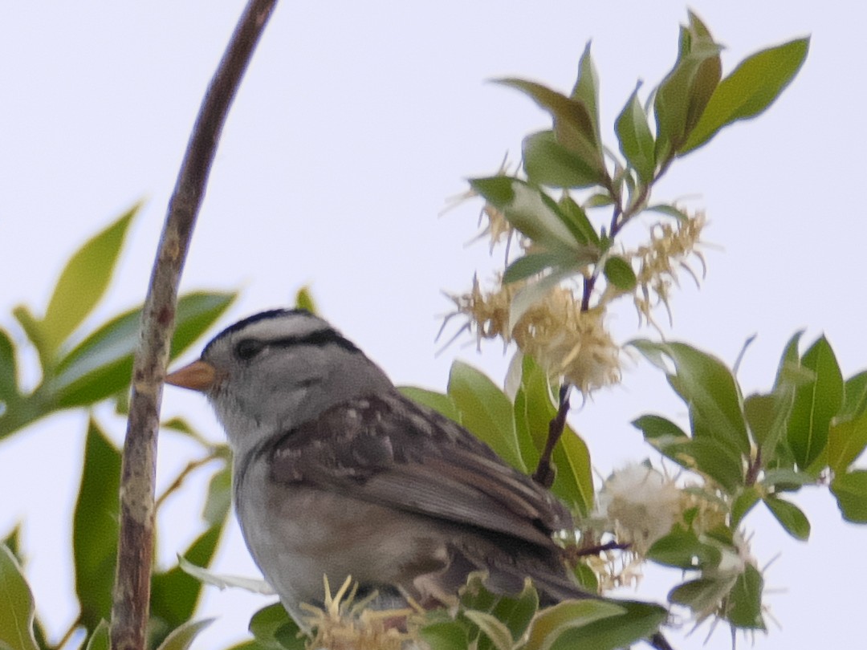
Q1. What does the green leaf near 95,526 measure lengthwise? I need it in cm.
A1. 4.9 centimeters.

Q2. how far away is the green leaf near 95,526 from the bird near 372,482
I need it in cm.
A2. 8.2 centimeters.

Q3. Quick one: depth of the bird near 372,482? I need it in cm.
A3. 56.5 centimeters.

